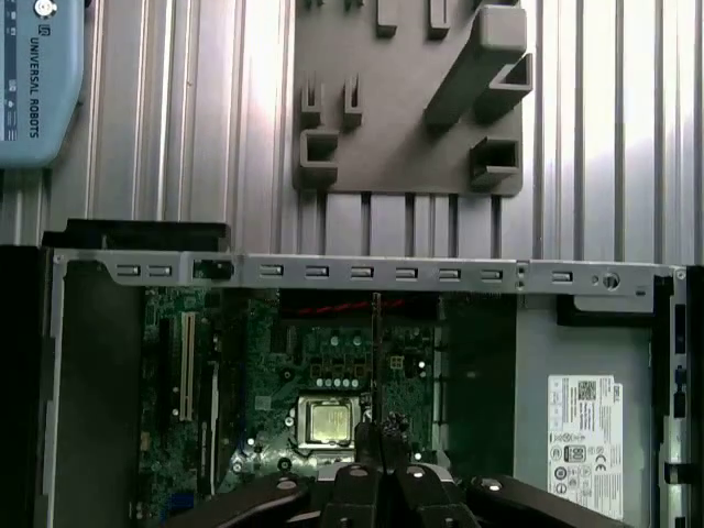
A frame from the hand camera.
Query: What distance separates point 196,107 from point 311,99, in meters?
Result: 0.104 meters
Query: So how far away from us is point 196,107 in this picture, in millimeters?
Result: 383 millimeters
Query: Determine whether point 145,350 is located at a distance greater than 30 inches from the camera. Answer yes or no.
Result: no
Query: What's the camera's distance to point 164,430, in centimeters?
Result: 35.5 centimeters
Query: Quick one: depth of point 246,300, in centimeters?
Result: 36.8 centimeters
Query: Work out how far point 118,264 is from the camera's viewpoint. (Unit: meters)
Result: 0.208 meters
